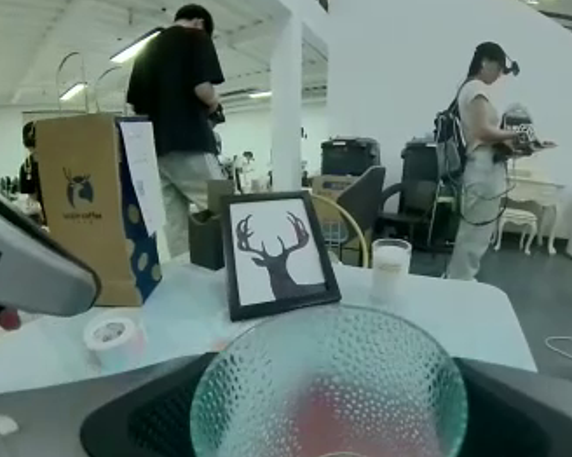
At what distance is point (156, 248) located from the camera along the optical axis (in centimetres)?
44.0

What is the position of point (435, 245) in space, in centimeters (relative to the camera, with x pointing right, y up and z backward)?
(126.9, -14.1, -202.1)

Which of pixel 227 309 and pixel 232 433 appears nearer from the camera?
pixel 232 433

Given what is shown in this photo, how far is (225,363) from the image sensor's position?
7.9cm

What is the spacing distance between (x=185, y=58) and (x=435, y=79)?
8.050 feet

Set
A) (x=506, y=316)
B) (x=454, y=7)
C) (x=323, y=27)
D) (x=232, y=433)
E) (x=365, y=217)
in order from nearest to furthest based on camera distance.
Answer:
(x=232, y=433) → (x=506, y=316) → (x=365, y=217) → (x=454, y=7) → (x=323, y=27)

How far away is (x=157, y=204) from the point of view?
0.400 meters

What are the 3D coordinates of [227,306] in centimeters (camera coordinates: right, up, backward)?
(-8.4, -10.9, -36.8)

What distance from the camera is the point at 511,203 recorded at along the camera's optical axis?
2.044 metres

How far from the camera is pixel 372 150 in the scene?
2.379 m

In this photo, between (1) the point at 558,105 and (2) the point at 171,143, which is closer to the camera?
(2) the point at 171,143

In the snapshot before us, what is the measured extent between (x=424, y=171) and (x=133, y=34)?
3.750 m

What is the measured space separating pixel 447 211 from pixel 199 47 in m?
2.063

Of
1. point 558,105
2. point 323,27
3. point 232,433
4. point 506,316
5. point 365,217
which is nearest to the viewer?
point 232,433

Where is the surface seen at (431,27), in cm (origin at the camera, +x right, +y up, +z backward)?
(148.2, 223.3, -218.1)

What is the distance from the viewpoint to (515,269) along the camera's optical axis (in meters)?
1.636

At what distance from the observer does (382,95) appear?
2605 millimetres

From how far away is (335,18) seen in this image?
2749mm

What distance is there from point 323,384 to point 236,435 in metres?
0.033

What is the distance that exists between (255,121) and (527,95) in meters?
4.167

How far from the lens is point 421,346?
7.1 cm

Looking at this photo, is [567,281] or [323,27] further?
[323,27]

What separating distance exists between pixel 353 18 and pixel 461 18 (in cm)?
125.8
